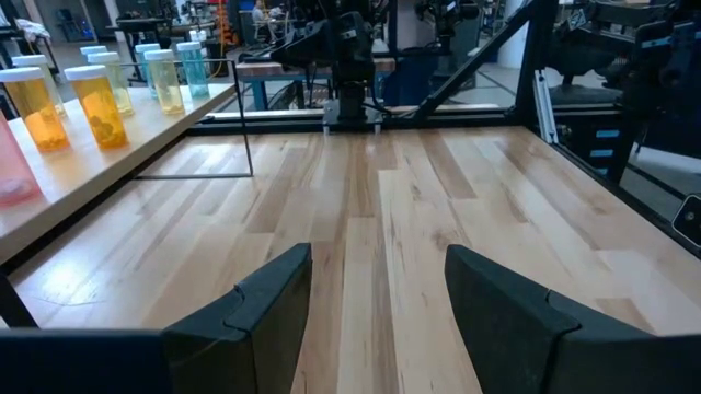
In the photo, the white cap at pixel (89,71) is found to the left of the gripper.
In the photo, the yellow medicine bottle at pixel (159,58) is found to the left of the gripper.
In the photo, the pink bottle at pixel (20,189) is found to the left of the gripper.
Moving straight along its axis, the tool tip reaches the level of the pink bottle at pixel (20,189) after 96 millimeters.
For the fingers to point right at the white cap at pixel (89,71), the wrist-cam view says move up.
In image space, the end effector points at the yellow medicine bottle at pixel (159,58) after moving up.
